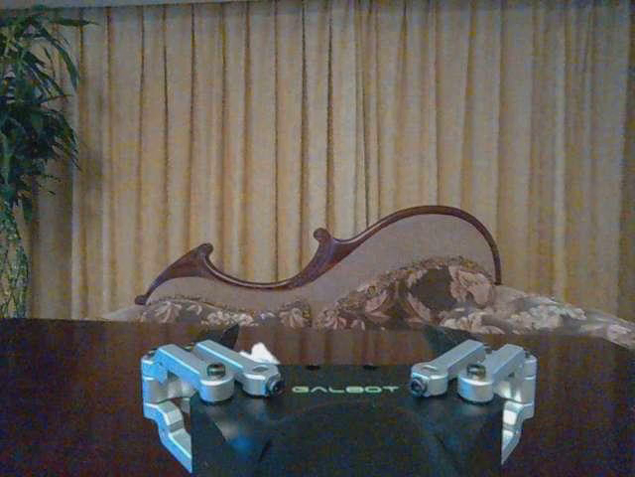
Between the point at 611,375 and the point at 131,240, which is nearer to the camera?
the point at 611,375

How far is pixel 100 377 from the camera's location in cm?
42.6

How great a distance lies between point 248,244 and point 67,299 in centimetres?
123.2

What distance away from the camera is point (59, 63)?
237.2 centimetres

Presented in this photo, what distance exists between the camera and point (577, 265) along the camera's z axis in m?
2.22

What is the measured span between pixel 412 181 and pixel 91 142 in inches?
79.45

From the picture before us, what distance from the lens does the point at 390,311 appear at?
150.1 centimetres

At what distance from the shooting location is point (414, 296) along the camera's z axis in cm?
149.2

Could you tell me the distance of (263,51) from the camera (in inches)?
91.98

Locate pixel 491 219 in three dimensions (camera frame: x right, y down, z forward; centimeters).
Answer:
(103.7, -12.9, 225.5)

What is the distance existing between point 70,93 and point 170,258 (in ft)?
3.93

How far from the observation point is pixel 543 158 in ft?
7.36

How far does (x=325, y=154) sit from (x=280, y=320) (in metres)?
1.11

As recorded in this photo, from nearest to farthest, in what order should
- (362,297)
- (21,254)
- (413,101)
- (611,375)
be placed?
1. (611,375)
2. (362,297)
3. (21,254)
4. (413,101)

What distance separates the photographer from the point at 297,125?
232.5 centimetres

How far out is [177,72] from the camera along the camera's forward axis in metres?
2.39

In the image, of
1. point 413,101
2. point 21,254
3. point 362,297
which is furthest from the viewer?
point 413,101

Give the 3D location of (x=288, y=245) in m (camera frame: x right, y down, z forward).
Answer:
(-0.153, 0.028, 2.355)

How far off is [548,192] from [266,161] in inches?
65.51

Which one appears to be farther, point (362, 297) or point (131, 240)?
point (131, 240)

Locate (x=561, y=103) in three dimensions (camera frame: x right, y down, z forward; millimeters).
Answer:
(1410, -783, 2193)

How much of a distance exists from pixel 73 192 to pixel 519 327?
256.8cm

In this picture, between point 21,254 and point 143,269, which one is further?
point 143,269
